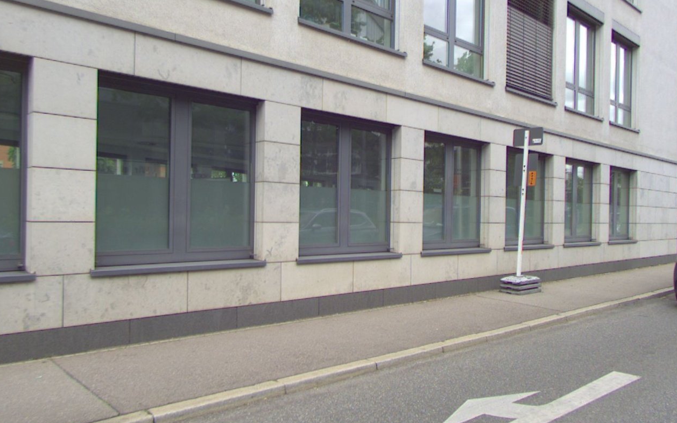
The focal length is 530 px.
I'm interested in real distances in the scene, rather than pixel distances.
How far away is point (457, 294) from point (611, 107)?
26.6 ft

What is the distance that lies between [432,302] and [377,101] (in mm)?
3220

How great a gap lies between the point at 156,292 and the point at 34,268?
1.27m

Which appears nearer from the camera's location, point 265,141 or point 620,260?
point 265,141

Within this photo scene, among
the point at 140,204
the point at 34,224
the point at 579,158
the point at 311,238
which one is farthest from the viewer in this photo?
the point at 579,158

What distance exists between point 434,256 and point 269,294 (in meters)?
3.49

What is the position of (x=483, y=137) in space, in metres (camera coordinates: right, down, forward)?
(2.73, -1.35, 10.28)

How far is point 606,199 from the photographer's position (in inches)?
563

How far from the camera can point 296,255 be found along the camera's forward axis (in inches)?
279

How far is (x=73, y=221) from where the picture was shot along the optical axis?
16.8 ft

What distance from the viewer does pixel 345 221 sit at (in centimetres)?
803

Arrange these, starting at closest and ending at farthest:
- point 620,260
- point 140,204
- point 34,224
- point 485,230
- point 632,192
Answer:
point 34,224 < point 140,204 < point 485,230 < point 620,260 < point 632,192

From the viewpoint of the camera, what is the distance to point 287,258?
6.98m

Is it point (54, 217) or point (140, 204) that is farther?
point (140, 204)

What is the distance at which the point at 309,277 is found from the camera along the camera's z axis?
7260 millimetres

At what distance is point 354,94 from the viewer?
7844 mm

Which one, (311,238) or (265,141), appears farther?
(311,238)

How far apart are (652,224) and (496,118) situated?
9.12 m

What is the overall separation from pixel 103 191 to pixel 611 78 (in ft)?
44.4

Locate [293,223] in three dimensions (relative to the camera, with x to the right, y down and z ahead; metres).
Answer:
(-0.61, 0.15, 7.07)

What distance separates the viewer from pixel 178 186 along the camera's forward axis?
240 inches

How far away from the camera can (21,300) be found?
4.80 meters

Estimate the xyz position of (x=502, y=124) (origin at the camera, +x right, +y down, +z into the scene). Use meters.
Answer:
(3.22, -1.66, 10.76)
